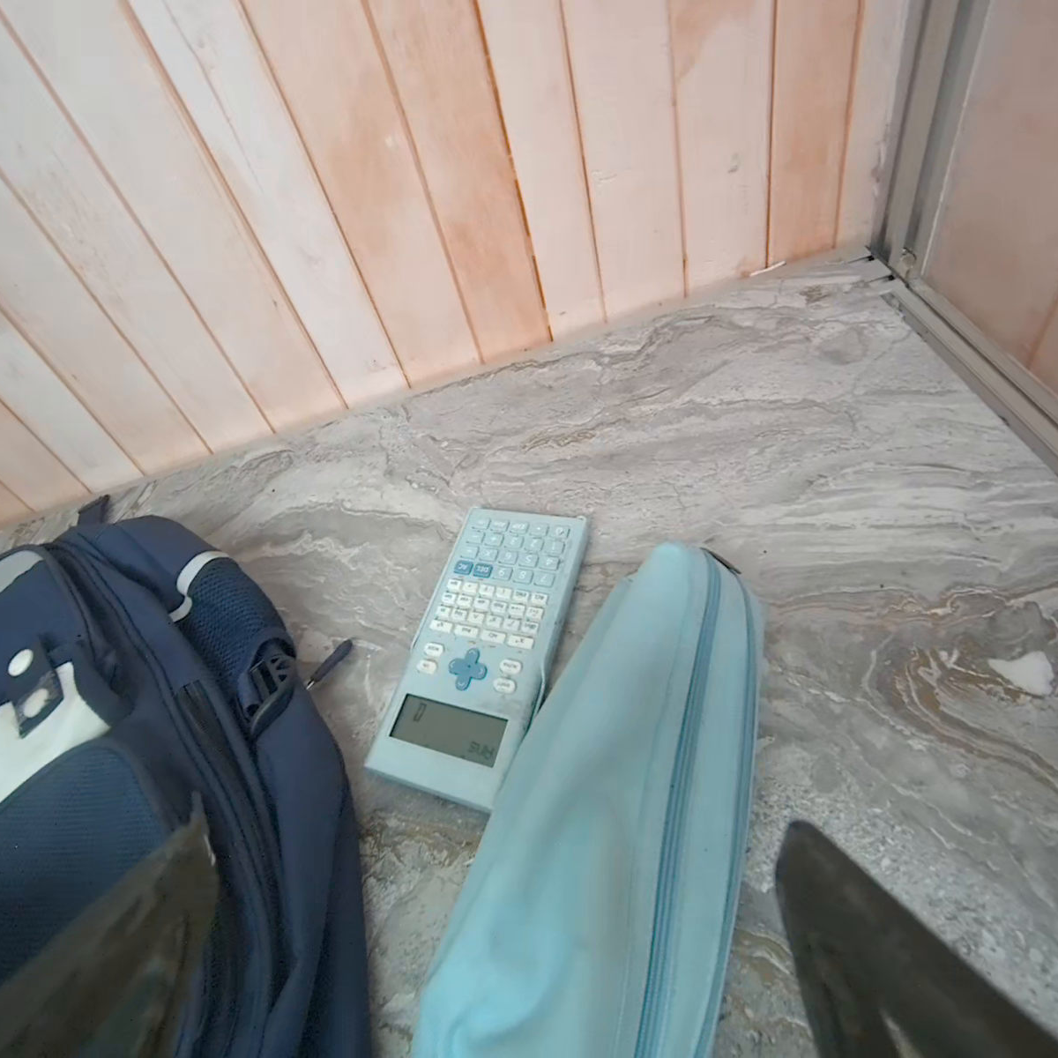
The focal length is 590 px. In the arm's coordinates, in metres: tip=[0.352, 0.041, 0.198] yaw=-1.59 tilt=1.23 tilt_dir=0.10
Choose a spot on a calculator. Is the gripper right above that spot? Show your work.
Calculator: at (476, 674)
Going straight down, the gripper lands at: (620, 980)
Error right in the picture ~ -0.059 m
Error up in the picture ~ 0.128 m
Picture right, in the arm's axes = (cos(yaw), sin(yaw)) = (cos(-1.59), sin(-1.59)) = (-0.019, -1.000)
Picture up, in the arm's axes = (-sin(yaw), cos(yaw)) = (1.000, -0.019)
Move = error right * picture right + error up * picture up = -0.059 * (-0.019, -1.000) + 0.128 * (1.000, -0.019) = (0.129, 0.057) m
New position = tip + move = (0.352, 0.041) + (0.129, 0.057) = (0.481, 0.098) m
Distance to move = sqrt(0.129**2 + 0.057**2) = 0.141 m
Lined up (within 0.02 m)? 0.141 >= 0.02, so no
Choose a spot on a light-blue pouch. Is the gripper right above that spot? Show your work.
Light-blue pouch: at (588, 938)
Going straight down, the gripper lands at: (620, 980)
Error right in the picture ~ -0.008 m
Error up in the picture ~ 0.011 m
Picture right, in the arm's axes = (cos(yaw), sin(yaw)) = (cos(-1.59), sin(-1.59)) = (-0.019, -1.000)
Picture up, in the arm's axes = (-sin(yaw), cos(yaw)) = (1.000, -0.019)
Move = error right * picture right + error up * picture up = -0.008 * (-0.019, -1.000) + 0.011 * (1.000, -0.019) = (0.011, 0.008) m
New position = tip + move = (0.352, 0.041) + (0.011, 0.008) = (0.363, 0.049) m
Distance to move = sqrt(0.011**2 + 0.008**2) = 0.014 m
Lined up (within 0.02 m)? 0.014 < 0.02, so yes
